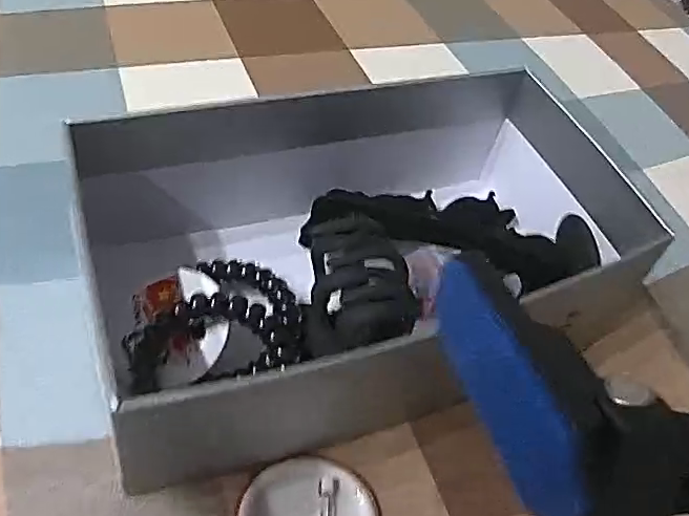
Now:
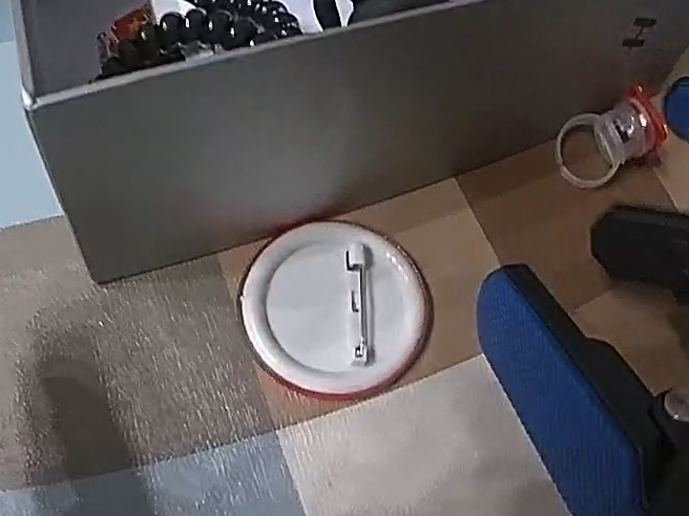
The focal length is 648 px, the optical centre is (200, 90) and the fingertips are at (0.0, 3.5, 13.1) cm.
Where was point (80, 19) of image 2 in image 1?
[119, 274]
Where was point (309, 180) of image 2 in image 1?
[296, 436]
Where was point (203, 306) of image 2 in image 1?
out of view
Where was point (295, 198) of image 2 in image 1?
[285, 445]
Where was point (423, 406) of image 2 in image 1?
out of view
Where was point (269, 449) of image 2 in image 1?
out of view
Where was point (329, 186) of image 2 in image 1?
[311, 436]
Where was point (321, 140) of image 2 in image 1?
[309, 415]
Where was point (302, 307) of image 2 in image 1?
out of view
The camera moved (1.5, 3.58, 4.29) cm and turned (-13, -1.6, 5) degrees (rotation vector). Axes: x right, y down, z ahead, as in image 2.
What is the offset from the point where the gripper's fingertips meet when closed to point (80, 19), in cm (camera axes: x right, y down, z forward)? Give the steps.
Match in image 1: (119, 274)
Lens distortion: too large to triangulate
Depth by eye ≈ 18.9 cm
Right of the camera = (x − centre x) × depth ÷ focal length = (80 − 200) × 18.9 ÷ 648 = -3.5 cm
Down from the camera = (y − centre y) × depth ÷ focal length = (19 − 90) × 18.9 ÷ 648 = -2.1 cm
From the fingertips = (right, down, depth) − fingertips = (-3.5, -2.1, 18.9) − (0.0, 3.5, 13.1) = (-3.5, -5.6, 5.8) cm
Is that point where the fingertips would close? no
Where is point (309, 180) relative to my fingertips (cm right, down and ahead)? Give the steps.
Match in image 1: (296, 436)
Lens distortion: too large to triangulate
Depth by eye ≈ 13.1 cm
Right of the camera = (x − centre x) × depth ÷ focal length = (309 − 200) × 13.1 ÷ 648 = 2.2 cm
Down from the camera = (y − centre y) × depth ÷ focal length = (180 − 90) × 13.1 ÷ 648 = 1.8 cm
From the fingertips = (right, down, depth) − fingertips = (2.2, 1.8, 13.1) − (0.0, 3.5, 13.1) = (2.2, -1.7, 0.0) cm
Is that point where the fingertips would close? maybe
